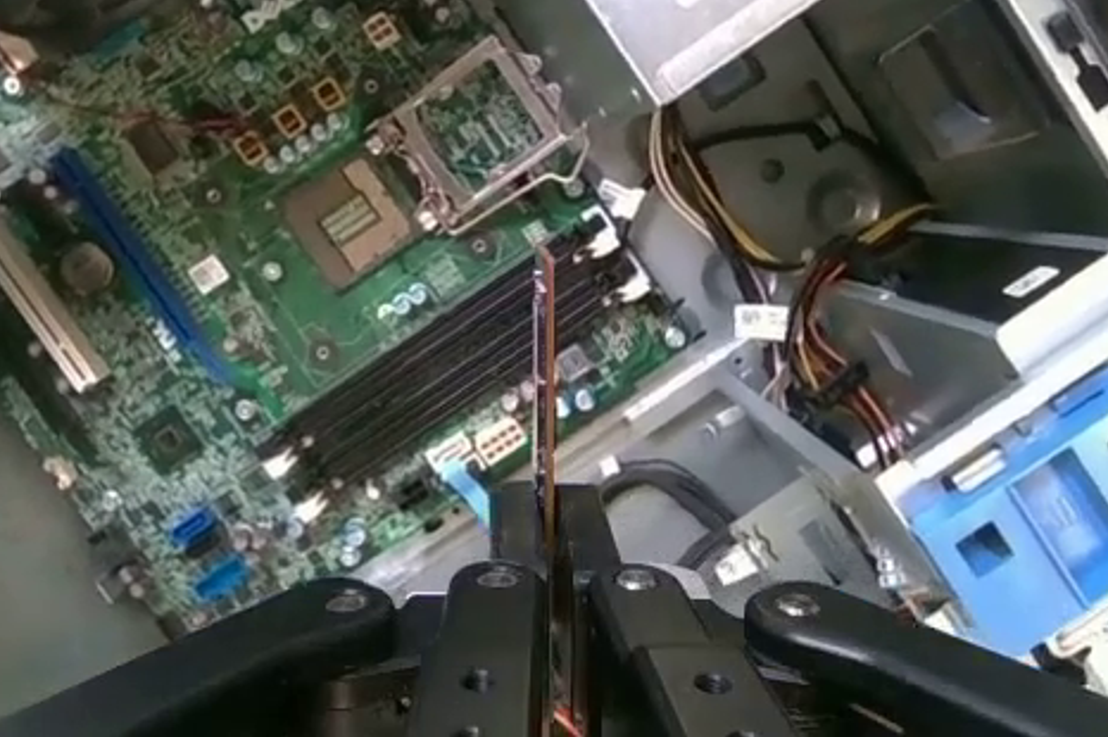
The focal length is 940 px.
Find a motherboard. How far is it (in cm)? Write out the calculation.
Pixel: (227, 248)
Edge pixels: (25, 434), (548, 88)
Size in pixels = √((548 - 25)² + (434 - 88)²) = 627 px
Real size ≈ 24.6 cm
Depth = focal length × real size / size in pixels = 940 × 24.6 / 627 = 36.9 cm
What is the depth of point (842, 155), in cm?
37.6
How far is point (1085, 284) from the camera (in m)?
0.227
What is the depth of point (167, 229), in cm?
36.7
